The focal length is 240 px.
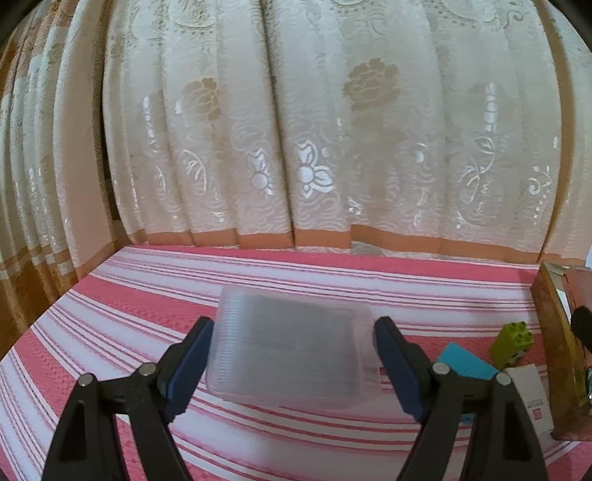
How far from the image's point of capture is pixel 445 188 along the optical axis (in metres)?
0.313

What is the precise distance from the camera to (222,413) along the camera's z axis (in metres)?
0.145

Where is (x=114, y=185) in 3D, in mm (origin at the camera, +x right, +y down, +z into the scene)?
(-384, -125, 394)

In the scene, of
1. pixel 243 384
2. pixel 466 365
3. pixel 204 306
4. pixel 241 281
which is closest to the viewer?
pixel 243 384

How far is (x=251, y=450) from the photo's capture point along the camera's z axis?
4.62 inches

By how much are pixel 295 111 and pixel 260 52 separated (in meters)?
0.106

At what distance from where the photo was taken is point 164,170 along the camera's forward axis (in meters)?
0.361

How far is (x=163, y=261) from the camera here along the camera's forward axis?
14.89 inches

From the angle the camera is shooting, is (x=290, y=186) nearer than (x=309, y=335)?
No

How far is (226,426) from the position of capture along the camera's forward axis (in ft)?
0.440

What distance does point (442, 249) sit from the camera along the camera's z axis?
1.161 ft

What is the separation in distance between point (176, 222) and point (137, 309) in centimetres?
19.5

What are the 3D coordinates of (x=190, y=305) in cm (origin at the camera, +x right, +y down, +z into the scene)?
(-13.2, 7.9, 27.2)

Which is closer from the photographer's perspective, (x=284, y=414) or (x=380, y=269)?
(x=284, y=414)

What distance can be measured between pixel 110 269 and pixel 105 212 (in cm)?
13.8

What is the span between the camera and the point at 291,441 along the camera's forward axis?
0.411ft

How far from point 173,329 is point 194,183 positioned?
0.243m
